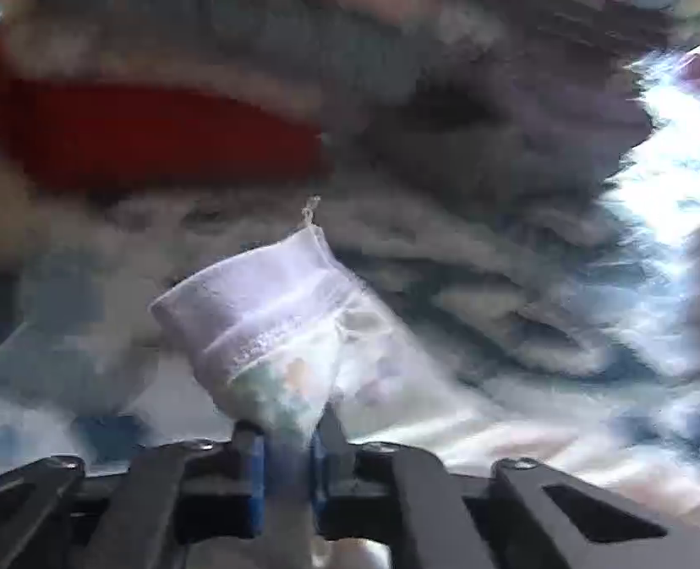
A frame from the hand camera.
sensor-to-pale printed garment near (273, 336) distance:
13.6 centimeters
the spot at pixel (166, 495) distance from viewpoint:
8.2 centimeters
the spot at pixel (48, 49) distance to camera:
25.3 centimeters
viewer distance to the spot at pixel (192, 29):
27.7 centimeters
